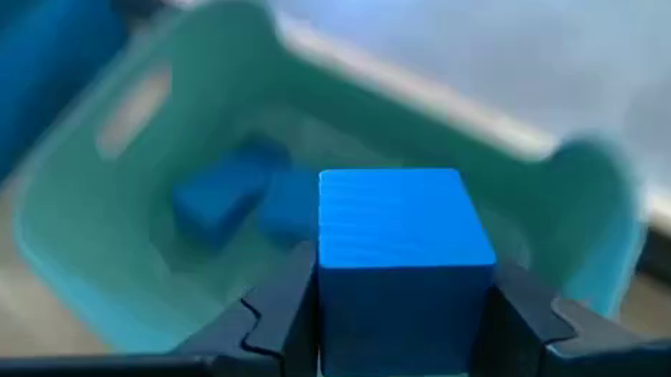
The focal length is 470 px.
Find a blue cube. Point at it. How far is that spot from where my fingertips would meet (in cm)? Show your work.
Where the fingertips would meet: at (387, 258), depth ~ 10.9 cm
Blue cube: at (405, 264), depth ~ 7.8 cm
Forward = object depth - fingertip depth = 7.8 - 10.9 = -3.1 cm
Right of the fingertips ~ 0.0 cm
Down from the fingertips ~ -0.4 cm
Straight-line distance = sqrt(forward**2 + right**2 + down**2) = sqrt((-3.1)**2 + 0.0**2 + (-0.4)**2) = 3.1 cm
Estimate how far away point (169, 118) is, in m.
0.230
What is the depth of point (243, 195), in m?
0.234
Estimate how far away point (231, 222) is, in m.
0.237
